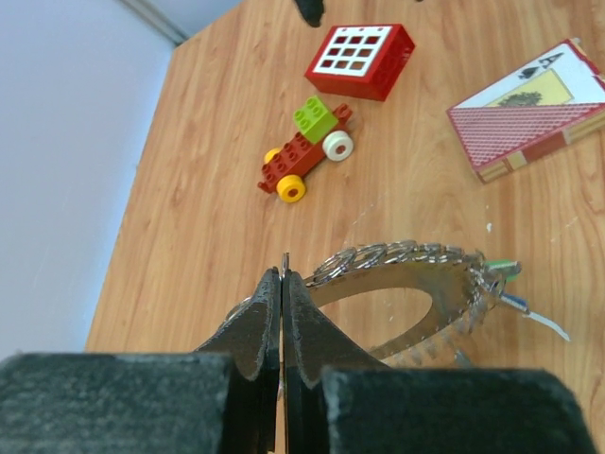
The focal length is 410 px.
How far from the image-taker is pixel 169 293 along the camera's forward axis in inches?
19.91

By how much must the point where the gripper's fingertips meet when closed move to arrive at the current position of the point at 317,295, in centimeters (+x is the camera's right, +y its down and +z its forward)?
(1.3, 0.7, 0.7)

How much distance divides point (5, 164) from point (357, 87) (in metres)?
0.512

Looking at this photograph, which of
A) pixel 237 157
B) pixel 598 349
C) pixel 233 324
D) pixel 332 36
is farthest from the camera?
pixel 237 157

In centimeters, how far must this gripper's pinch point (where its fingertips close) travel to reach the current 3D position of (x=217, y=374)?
11.6

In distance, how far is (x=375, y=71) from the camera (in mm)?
379

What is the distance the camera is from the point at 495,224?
290 mm

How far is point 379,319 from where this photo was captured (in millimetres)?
318

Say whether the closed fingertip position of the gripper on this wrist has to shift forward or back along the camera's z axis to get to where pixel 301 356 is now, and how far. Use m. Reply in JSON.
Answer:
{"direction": "back", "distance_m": 0.072}

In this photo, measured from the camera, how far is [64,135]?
641 millimetres

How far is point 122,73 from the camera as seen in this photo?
0.744m

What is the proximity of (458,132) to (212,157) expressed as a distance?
1.149ft

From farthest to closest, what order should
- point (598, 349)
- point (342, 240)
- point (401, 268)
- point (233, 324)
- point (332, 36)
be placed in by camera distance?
point (332, 36), point (342, 240), point (598, 349), point (401, 268), point (233, 324)

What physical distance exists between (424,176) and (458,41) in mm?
135

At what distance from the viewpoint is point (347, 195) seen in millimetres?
386

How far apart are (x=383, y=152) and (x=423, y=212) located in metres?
0.078

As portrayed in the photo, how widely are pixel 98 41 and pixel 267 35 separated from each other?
13.41 inches

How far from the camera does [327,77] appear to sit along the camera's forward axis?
0.418m

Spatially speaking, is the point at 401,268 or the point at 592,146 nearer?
the point at 401,268

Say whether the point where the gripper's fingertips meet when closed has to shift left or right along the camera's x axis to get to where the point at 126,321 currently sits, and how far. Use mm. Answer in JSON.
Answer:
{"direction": "left", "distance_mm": 234}

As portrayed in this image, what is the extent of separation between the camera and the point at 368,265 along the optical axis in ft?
0.505

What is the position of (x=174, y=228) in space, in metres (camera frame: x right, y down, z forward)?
(-0.177, 0.002, 0.556)

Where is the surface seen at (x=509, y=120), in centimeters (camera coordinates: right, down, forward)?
(14.4, -7.4, 29.0)

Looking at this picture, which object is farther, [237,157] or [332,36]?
[237,157]

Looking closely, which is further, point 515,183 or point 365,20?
point 365,20

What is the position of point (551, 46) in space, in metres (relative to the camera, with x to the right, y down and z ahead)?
(0.188, -0.136, 0.314)

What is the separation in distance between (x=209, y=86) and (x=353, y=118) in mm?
326
